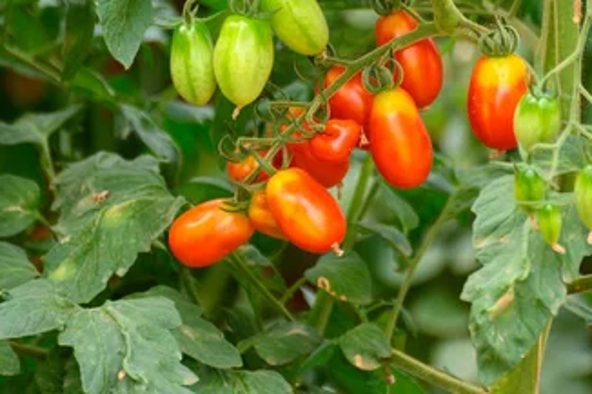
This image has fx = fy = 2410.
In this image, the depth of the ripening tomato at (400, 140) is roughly 1.019 m.
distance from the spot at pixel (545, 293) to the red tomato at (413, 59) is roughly 0.162 m
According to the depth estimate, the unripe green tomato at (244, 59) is 0.964 m from the camera.
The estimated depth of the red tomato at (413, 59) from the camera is 1.047 m.
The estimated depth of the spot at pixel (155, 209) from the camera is 1.085 m.
